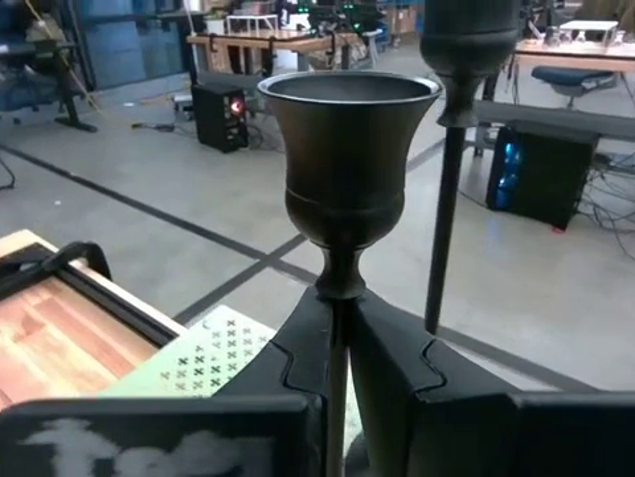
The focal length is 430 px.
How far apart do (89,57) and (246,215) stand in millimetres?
3639

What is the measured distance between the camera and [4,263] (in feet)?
1.993

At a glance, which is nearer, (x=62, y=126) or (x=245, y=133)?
(x=245, y=133)

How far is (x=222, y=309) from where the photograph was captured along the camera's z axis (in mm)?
346

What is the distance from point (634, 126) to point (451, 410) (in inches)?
98.97

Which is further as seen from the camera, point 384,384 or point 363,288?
point 363,288

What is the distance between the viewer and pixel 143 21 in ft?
16.615

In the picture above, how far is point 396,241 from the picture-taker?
2.213 metres

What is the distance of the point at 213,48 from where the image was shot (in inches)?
135.40

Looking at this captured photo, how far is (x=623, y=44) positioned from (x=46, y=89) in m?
4.779

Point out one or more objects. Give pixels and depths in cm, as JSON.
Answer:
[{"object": "slim black metal candlestick", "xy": [347, 159], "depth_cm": 8.3}]

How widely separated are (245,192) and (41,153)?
204.5 centimetres

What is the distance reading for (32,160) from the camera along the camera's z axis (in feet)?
11.188

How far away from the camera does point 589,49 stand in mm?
2265

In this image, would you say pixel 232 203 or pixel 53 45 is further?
pixel 53 45

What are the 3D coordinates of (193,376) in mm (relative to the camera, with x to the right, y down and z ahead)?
(-83, 93, 288)

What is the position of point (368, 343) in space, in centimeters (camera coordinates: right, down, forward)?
(1.0, 2.0, 8.3)

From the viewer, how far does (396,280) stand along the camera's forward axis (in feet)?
6.348
